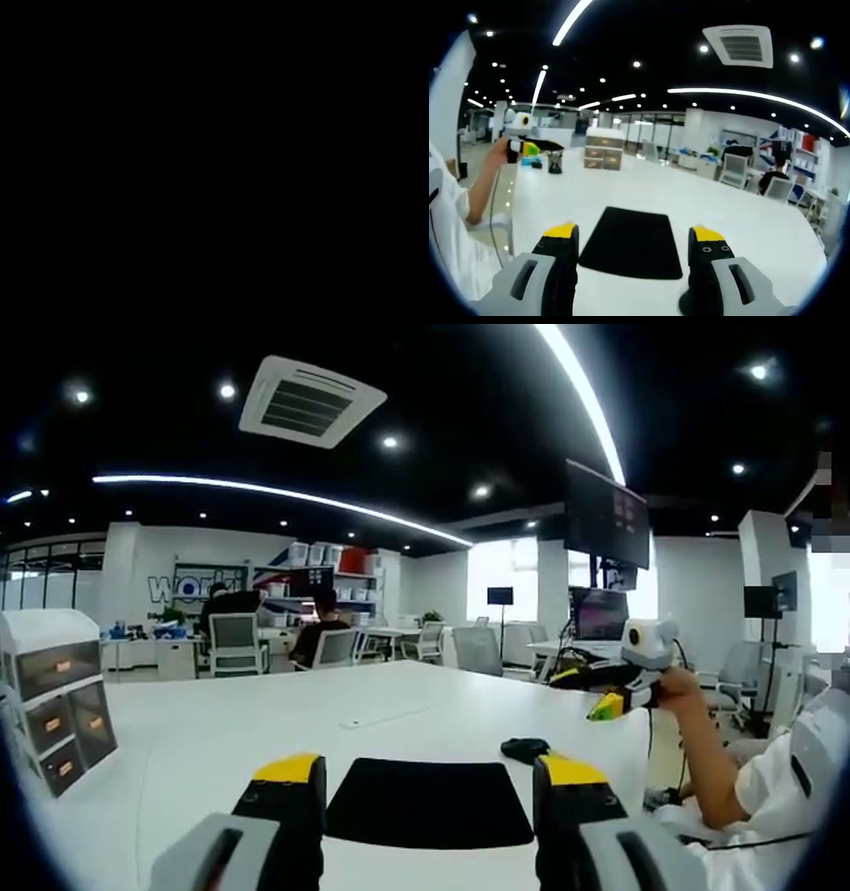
the spot at pixel column 744, row 125–the dark cup at pixel column 554, row 162 distance: 5.5 metres
distant one of the dark cup at pixel column 554, row 162, the spot at pixel column 744, row 125: the spot at pixel column 744, row 125
depth reading for the spot at pixel column 675, row 268: 0.2 metres
viewer distance to the spot at pixel column 599, row 226: 0.3 metres
more distant of the spot at pixel column 636, row 100 / the spot at pixel column 526, row 126: the spot at pixel column 636, row 100
depth of the spot at pixel column 701, row 64: 2.3 metres
viewer distance to the spot at pixel column 638, row 115: 5.6 metres
